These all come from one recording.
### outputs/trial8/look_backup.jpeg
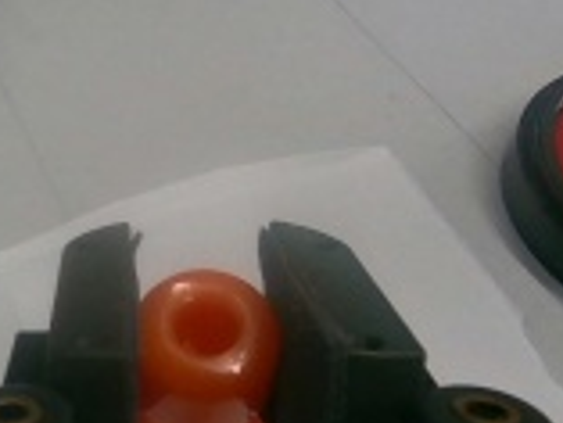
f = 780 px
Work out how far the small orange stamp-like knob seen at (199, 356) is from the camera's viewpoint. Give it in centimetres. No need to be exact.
8

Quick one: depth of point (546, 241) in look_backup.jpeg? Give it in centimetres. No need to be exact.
16

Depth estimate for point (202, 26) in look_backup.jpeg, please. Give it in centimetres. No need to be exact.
20

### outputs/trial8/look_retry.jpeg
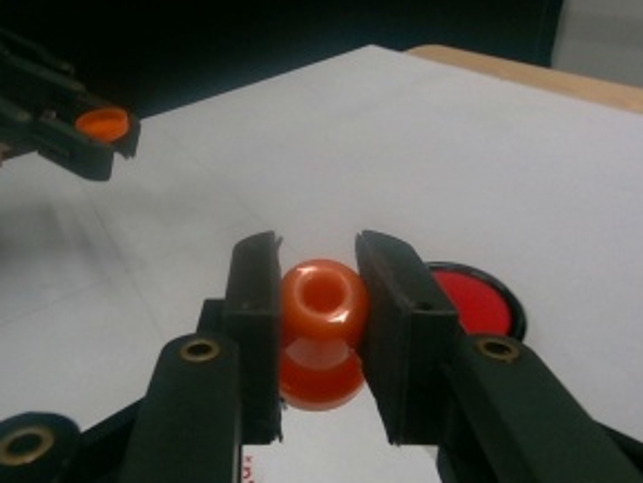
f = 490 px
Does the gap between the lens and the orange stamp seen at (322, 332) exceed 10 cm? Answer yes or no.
no

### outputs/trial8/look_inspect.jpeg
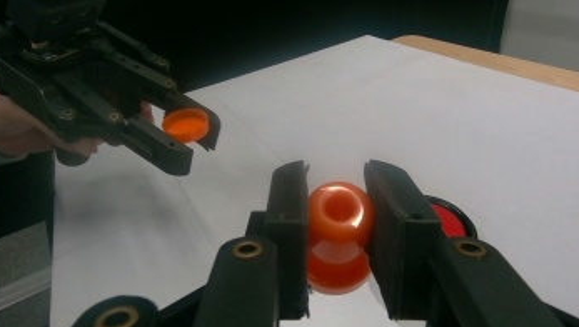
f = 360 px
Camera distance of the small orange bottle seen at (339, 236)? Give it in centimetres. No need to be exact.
9

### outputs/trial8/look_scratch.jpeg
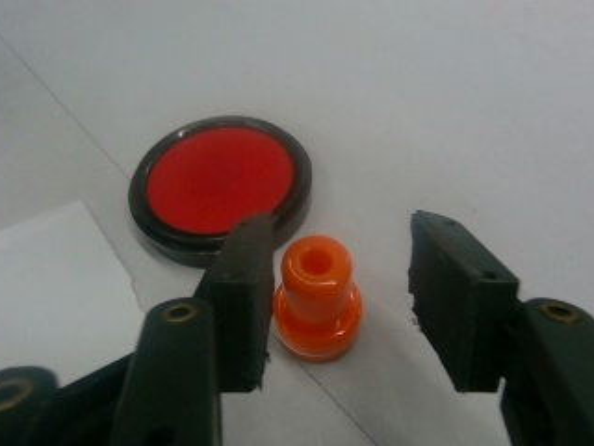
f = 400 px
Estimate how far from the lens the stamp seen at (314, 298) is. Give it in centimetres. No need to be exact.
9

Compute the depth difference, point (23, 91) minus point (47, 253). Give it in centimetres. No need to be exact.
7

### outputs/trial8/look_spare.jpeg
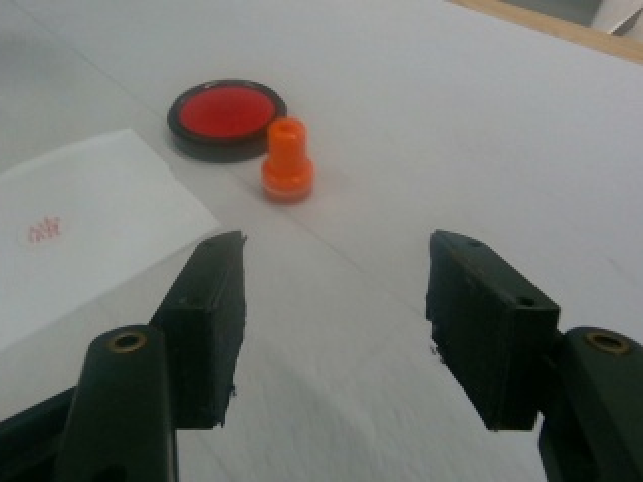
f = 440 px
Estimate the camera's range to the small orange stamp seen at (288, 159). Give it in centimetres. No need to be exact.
20

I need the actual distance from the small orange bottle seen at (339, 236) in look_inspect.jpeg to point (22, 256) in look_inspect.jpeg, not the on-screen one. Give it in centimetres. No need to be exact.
154

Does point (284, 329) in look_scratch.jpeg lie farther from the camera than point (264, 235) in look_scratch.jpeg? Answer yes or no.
yes

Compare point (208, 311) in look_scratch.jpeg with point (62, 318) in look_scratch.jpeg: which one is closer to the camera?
point (208, 311) in look_scratch.jpeg

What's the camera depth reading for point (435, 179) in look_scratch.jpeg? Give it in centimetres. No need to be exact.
16

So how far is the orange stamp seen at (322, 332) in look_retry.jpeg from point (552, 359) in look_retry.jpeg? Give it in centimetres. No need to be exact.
17

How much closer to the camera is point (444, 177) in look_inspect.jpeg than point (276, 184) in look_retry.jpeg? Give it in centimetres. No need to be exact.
8

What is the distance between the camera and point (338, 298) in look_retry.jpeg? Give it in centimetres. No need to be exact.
8

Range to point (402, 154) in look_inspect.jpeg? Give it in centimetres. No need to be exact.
32

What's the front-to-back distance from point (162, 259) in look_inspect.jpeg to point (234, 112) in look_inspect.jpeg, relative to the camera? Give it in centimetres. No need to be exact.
18

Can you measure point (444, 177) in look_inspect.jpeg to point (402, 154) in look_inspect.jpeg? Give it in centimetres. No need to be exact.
5

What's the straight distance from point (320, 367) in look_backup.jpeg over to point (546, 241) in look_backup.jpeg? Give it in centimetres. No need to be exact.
10

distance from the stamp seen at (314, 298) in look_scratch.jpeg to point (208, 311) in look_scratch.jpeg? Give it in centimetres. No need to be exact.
3

